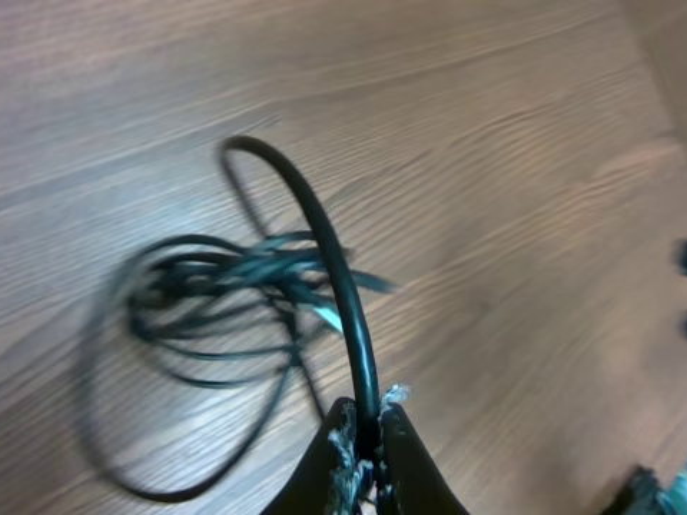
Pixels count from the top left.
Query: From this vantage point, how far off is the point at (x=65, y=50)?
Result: Estimated at 39.7 centimeters.
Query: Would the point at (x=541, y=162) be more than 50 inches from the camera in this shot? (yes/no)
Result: no
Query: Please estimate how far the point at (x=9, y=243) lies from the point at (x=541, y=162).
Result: Somewhere around 57.4 centimeters.
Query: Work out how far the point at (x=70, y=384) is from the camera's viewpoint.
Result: About 36.2 centimeters from the camera.
